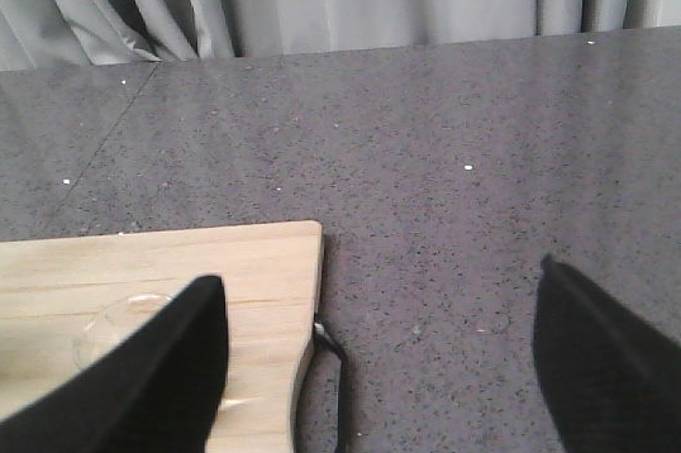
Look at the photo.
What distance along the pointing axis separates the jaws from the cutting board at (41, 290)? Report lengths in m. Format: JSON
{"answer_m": 0.243}
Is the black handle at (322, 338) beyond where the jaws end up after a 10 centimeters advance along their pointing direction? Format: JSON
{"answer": true}
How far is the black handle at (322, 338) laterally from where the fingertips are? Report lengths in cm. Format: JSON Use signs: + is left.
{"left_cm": 3.4}
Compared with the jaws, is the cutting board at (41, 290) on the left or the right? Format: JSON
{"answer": "left"}
